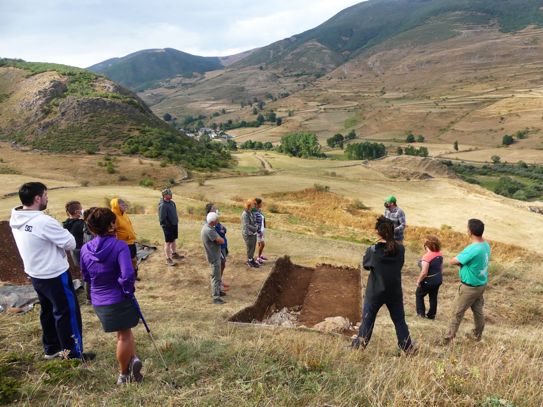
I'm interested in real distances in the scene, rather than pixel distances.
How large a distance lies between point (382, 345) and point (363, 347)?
0.63 metres

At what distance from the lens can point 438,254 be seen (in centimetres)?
570

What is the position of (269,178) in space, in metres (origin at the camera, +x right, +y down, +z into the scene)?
(-0.27, -3.07, 37.09)

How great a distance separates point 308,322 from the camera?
6949 millimetres

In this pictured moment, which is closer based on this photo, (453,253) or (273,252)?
(273,252)

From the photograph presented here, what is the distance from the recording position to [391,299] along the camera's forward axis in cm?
391

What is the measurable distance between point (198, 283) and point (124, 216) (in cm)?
273

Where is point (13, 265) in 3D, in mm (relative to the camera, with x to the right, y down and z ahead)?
(-6291, 1526, 7258)

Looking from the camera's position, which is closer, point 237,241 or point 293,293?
point 293,293

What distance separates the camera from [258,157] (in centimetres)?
6419

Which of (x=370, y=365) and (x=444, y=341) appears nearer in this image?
(x=370, y=365)

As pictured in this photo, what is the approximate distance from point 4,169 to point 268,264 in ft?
105

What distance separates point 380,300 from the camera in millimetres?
3936

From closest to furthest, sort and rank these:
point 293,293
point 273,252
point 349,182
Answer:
point 293,293 → point 273,252 → point 349,182

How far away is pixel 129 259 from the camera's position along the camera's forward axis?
3165 millimetres

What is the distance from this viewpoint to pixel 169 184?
97.4ft

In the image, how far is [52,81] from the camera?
50893 mm

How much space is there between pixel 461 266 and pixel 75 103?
186 ft

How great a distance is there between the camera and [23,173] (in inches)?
1120

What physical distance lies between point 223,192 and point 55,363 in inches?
990

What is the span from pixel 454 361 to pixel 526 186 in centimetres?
6744

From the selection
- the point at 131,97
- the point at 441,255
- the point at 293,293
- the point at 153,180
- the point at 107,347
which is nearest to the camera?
the point at 107,347

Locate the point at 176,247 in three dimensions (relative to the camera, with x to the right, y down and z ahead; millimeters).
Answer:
(-3314, 1541, 10397)
